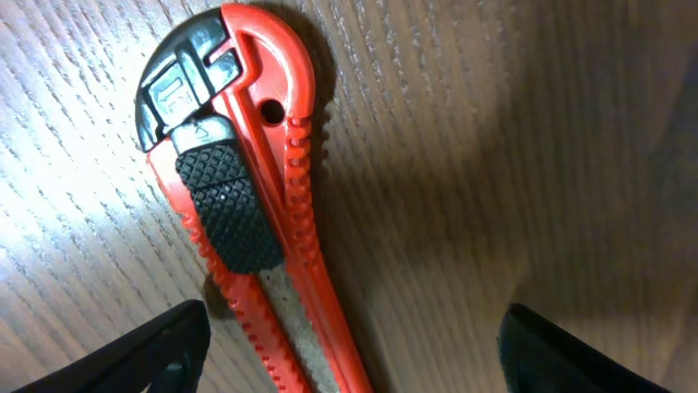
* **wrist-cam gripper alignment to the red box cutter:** left 2.3 cm, up 6.1 cm
